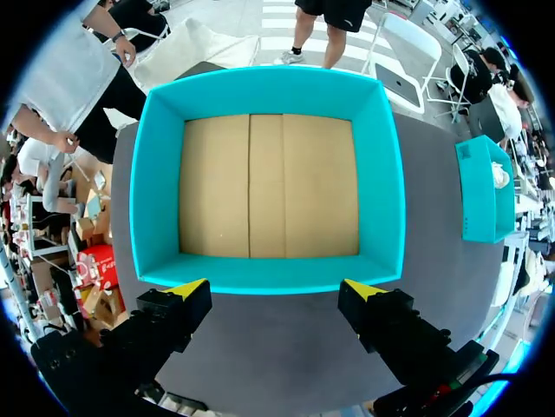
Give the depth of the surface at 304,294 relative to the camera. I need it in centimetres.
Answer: about 33.9 centimetres
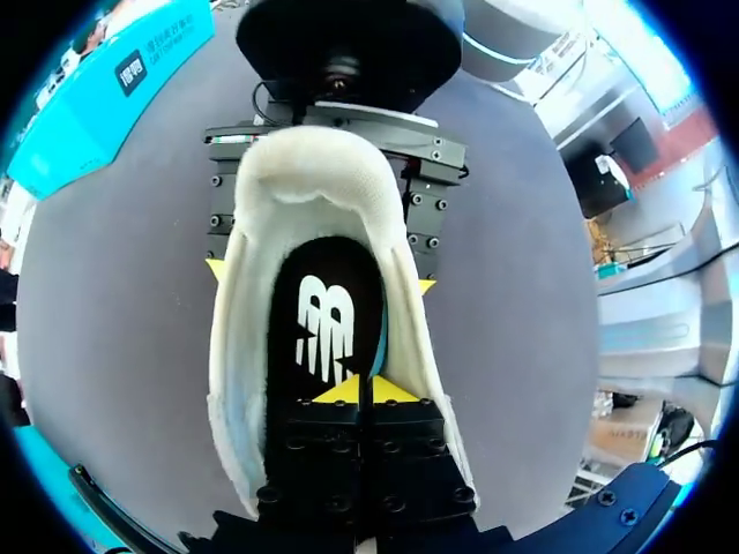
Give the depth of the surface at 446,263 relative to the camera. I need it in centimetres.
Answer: about 18.6 centimetres
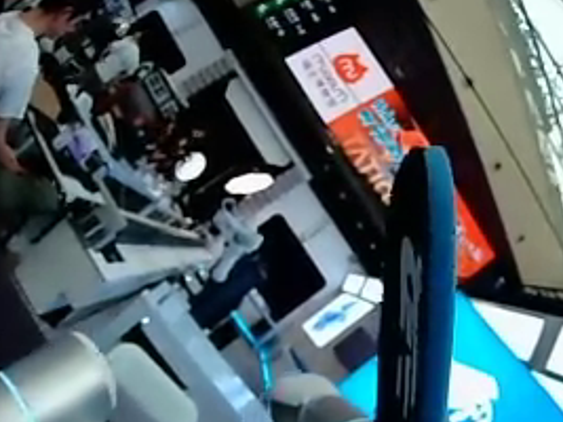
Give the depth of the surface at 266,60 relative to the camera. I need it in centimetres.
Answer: about 687.0 centimetres
